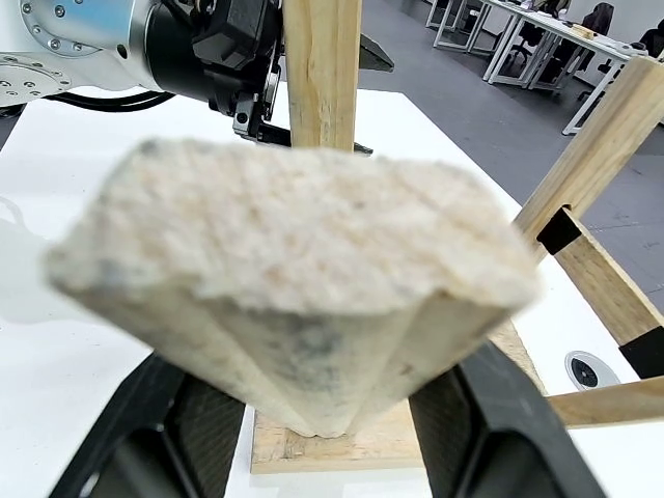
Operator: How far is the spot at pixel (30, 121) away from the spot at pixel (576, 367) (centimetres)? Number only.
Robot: 69.1
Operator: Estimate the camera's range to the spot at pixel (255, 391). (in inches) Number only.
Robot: 2.6
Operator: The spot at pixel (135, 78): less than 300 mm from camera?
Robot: yes
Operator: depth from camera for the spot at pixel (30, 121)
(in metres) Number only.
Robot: 0.405
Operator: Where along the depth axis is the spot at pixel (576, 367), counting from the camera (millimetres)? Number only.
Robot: 293
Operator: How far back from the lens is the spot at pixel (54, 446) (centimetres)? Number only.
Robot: 19.2
